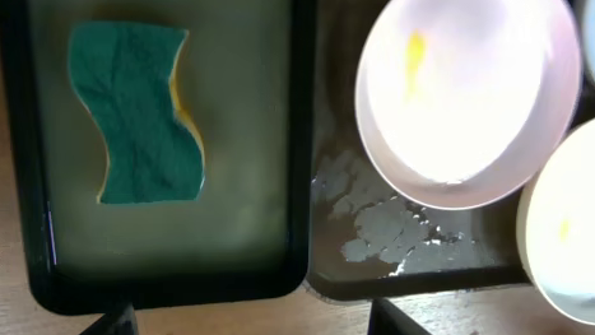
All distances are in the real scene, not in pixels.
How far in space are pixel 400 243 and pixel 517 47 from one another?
0.602 ft

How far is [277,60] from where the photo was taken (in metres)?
0.300

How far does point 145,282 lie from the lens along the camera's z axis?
301mm

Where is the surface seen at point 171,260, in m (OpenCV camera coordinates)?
(-0.096, 0.071, 0.306)

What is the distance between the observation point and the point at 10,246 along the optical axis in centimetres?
27.4

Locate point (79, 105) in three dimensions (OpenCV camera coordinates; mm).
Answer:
(-148, -43, 268)

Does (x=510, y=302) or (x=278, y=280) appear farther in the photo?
(x=510, y=302)

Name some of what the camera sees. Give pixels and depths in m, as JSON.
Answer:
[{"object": "sponge", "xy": [139, 112], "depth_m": 0.255}]

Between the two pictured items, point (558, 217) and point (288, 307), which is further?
point (558, 217)

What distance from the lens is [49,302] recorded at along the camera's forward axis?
10.15 inches

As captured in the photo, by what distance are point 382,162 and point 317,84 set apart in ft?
0.255

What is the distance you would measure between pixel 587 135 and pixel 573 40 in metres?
0.083

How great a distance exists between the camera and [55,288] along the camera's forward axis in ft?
0.895

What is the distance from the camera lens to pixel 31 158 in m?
0.252

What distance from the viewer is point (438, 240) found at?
36.8 centimetres

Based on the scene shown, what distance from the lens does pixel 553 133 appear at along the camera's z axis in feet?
1.170

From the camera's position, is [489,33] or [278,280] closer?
[278,280]

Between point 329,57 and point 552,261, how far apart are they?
0.892 feet
